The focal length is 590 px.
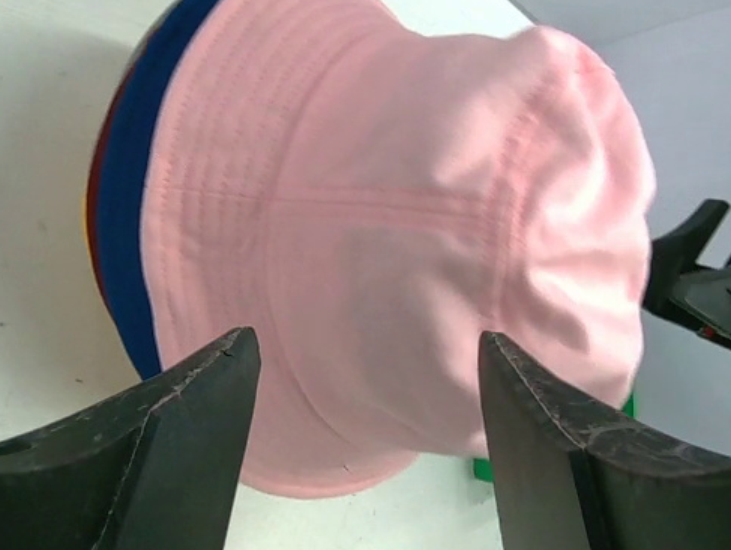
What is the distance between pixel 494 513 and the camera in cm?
63.3

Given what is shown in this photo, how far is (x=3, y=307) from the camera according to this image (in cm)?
29.1

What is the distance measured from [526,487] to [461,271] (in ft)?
0.278

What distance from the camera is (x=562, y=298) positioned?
17.6cm

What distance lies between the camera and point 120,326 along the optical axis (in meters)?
0.225

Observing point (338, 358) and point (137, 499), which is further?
point (338, 358)

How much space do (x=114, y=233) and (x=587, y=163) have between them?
16.5cm

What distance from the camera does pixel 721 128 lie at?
0.835m

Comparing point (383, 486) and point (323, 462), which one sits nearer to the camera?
point (323, 462)

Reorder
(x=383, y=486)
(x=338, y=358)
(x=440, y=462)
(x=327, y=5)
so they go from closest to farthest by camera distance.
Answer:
1. (x=338, y=358)
2. (x=327, y=5)
3. (x=383, y=486)
4. (x=440, y=462)

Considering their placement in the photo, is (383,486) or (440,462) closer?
(383,486)

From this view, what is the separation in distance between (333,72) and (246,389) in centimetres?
12.2

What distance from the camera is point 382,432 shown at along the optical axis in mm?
217

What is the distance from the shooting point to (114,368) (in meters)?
0.330

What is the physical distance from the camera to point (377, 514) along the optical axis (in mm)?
488

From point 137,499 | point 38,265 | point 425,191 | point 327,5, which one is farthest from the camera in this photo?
point 38,265

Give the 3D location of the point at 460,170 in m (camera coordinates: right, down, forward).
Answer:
(0.028, -0.031, 0.173)

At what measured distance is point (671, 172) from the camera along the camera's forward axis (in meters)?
0.875

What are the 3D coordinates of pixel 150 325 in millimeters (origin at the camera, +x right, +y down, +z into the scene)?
(-79, 19, 220)

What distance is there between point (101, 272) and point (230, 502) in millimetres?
128

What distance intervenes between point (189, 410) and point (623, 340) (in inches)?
6.13

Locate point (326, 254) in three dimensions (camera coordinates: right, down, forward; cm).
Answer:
(-1.2, -0.6, 19.1)

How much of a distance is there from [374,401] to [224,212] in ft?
0.276
